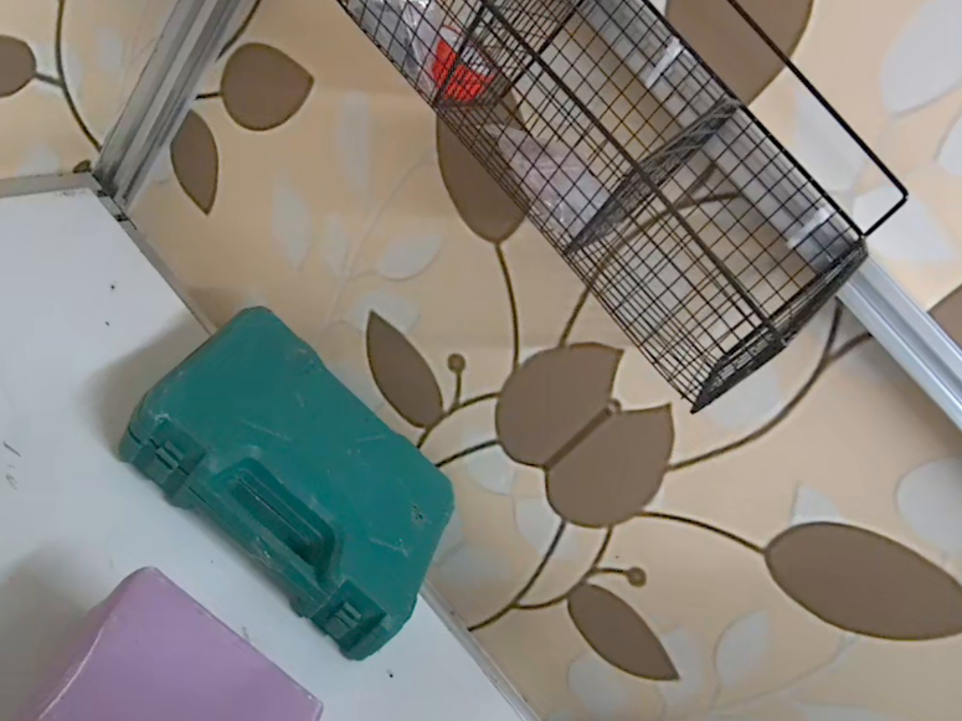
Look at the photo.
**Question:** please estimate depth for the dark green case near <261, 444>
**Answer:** That's 24.3 inches.

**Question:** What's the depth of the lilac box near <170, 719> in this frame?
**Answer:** 16.7 inches or so.

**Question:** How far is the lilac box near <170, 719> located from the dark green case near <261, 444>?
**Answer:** About 9.0 inches.

